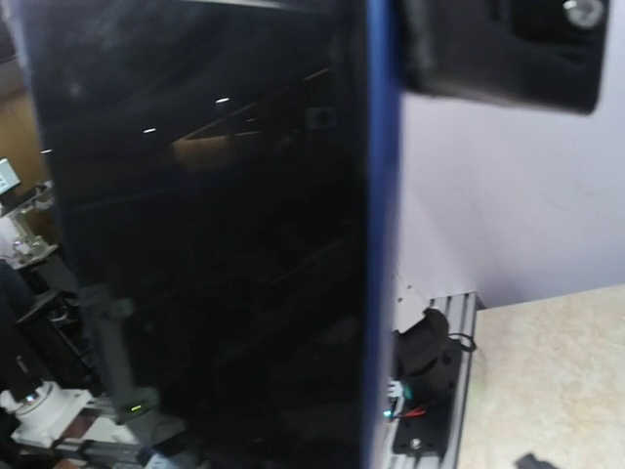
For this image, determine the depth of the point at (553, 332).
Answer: 25 in
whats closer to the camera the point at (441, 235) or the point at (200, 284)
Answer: the point at (200, 284)
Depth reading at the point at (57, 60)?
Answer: 3 in
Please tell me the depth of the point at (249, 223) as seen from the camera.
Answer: 3 in
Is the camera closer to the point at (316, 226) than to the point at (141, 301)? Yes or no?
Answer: yes
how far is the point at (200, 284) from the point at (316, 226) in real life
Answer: 1 in
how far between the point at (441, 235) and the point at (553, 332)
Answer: 9 in
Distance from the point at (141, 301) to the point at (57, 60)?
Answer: 2 in
